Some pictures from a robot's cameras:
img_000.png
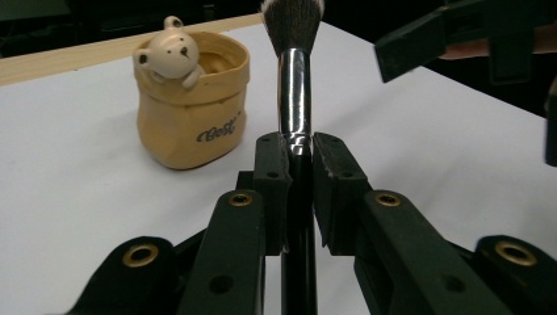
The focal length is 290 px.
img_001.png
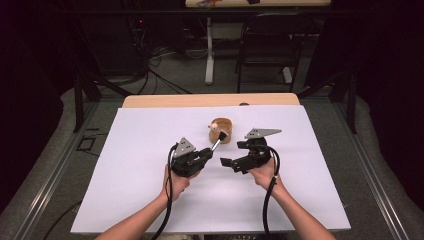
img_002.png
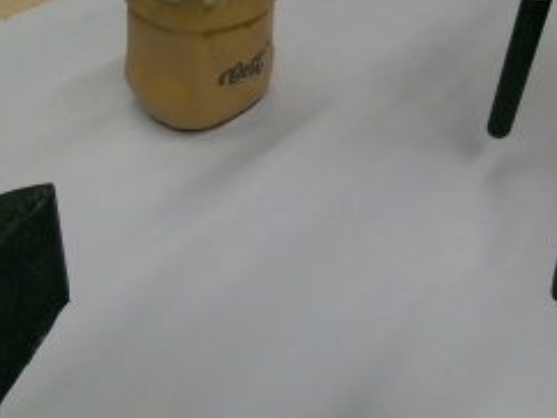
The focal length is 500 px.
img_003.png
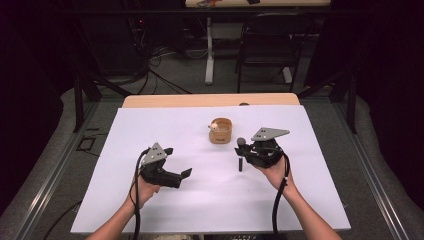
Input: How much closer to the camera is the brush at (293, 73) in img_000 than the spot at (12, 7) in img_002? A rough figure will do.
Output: 11 in.
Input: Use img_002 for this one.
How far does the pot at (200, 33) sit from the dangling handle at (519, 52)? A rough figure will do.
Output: 6 in.
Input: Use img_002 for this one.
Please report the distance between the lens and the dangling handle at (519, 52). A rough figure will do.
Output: 9 in.
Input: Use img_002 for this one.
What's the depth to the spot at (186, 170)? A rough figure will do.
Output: 10 in.
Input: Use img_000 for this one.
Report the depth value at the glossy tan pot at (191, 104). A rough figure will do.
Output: 7 in.
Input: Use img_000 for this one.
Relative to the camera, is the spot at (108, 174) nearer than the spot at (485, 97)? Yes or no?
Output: Yes.
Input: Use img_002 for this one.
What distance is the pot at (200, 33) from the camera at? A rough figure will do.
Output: 9 in.
